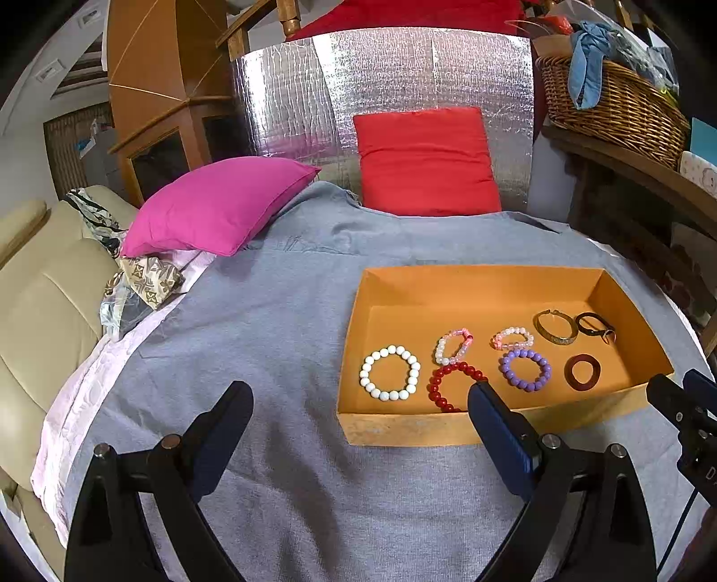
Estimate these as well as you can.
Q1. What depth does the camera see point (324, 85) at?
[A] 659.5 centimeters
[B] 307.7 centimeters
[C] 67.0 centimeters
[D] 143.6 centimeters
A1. [C]

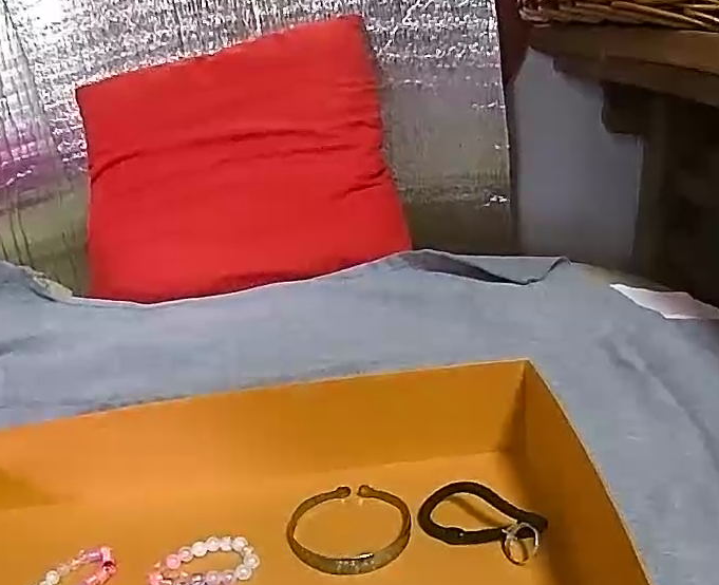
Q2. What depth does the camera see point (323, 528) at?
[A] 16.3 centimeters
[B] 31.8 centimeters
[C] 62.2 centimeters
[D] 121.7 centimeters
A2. [B]

